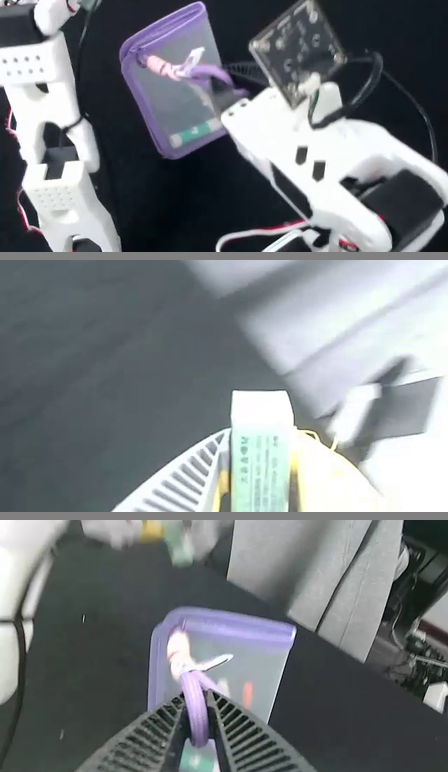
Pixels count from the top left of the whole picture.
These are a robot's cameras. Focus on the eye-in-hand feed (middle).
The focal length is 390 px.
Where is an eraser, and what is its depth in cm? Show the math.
Position in the image: (259, 497)
Endpoints: (230, 477), (289, 479)
Apparent size = √((289 − 230)² + (479 − 477)²) = 59 px
True size ≈ 1.8 cm
Distance = focal length × true size ÷ apparent size = 390 × 1.8 ÷ 59 = 11.9 cm
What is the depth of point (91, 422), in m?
0.317
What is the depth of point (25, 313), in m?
0.308
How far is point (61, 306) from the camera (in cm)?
32.7
